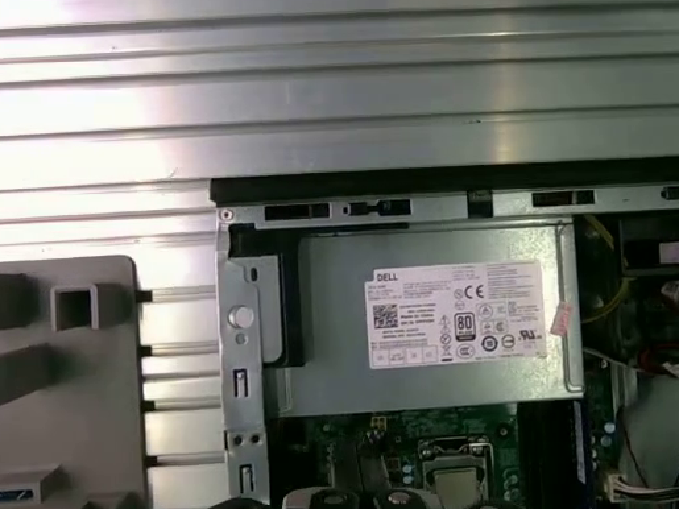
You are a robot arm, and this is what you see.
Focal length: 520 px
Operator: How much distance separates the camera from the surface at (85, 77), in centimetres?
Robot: 37.8 centimetres
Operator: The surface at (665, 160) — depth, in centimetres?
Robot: 22.5 centimetres
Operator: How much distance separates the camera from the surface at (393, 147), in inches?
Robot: 15.3 inches
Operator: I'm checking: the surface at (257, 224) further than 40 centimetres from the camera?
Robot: no
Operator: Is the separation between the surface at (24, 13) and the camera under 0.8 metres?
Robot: yes
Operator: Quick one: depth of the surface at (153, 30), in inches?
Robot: 15.0 inches
